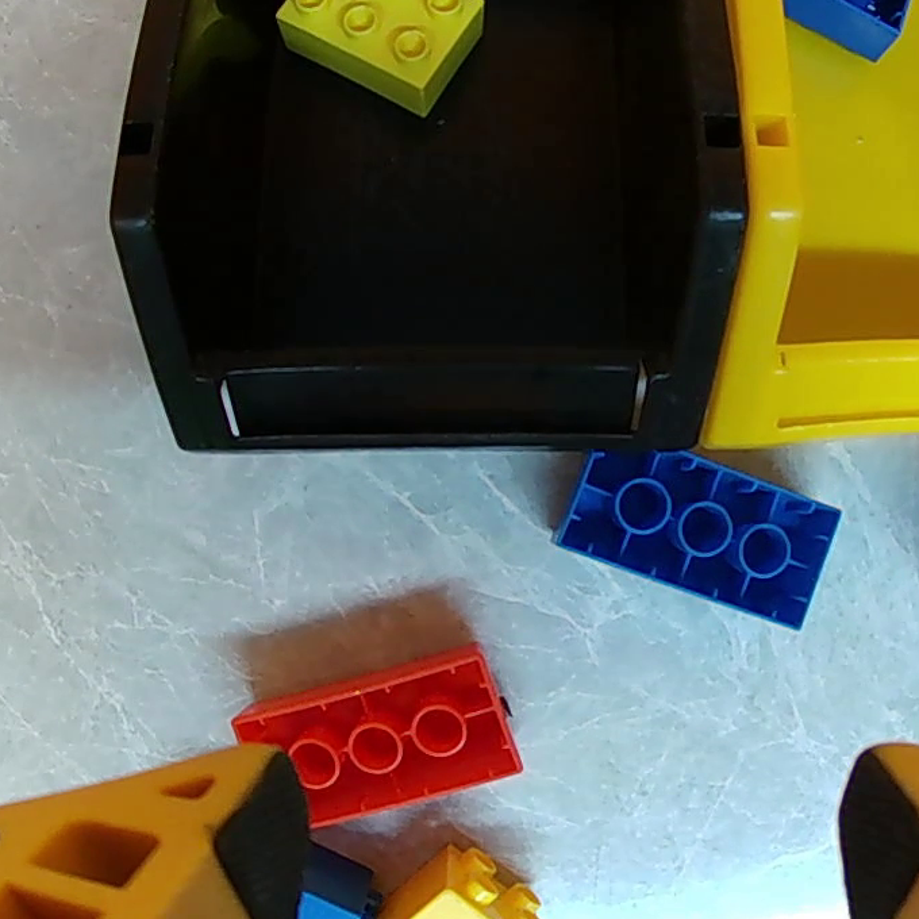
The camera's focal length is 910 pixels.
### Tracing a straight line with your finger from the yellow brick at (389, 26) toward the blue brick at (708, 530), do you move left or right? Answer in JSON.
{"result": "right"}

### If I want a cropped picture showing the yellow brick at (389, 26) without the blue brick at (708, 530), should I cut from the right or left side? Answer in JSON.
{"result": "right"}

### If y increases upward from the bottom of the image, is the y of the blue brick at (708, 530) minus the y of the yellow brick at (389, 26) negative or positive? Answer in JSON.
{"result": "negative"}

